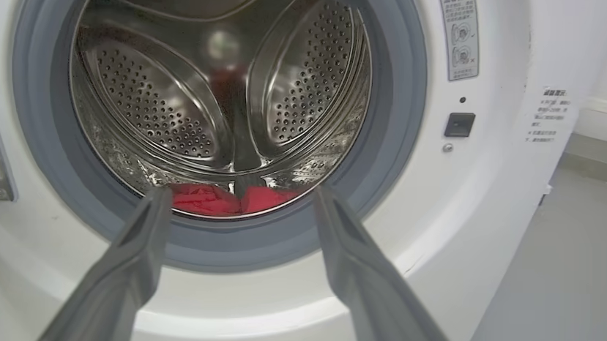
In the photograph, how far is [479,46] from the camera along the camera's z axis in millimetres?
315

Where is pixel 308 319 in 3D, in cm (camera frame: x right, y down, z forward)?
(0.5, 17.1, 41.6)

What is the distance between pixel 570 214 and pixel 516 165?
100.3cm

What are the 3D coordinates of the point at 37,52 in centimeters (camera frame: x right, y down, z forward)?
(-20.3, -9.2, 25.0)

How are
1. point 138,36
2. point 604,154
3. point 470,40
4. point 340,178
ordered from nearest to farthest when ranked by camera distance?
1. point 470,40
2. point 340,178
3. point 138,36
4. point 604,154

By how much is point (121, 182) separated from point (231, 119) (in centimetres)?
32.7

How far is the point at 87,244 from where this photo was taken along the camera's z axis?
33.8 centimetres

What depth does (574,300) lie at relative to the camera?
2.766 ft

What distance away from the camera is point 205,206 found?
1.580ft

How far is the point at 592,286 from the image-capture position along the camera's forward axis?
0.89 metres

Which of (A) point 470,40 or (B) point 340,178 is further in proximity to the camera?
(B) point 340,178

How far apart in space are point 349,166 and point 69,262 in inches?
12.24

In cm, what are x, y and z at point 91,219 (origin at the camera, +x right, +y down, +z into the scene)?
(-20.4, 4.8, 32.4)

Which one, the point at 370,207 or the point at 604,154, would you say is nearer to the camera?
the point at 370,207

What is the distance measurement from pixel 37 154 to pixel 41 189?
0.127 ft

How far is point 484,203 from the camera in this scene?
0.37 meters

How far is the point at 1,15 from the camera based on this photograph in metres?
0.23

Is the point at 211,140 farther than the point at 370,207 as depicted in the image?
Yes

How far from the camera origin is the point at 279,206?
458mm

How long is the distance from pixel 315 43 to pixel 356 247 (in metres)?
0.64

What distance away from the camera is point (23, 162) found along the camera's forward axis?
28.8cm

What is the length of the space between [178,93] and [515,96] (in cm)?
53.5

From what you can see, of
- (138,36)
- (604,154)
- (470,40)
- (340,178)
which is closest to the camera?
(470,40)
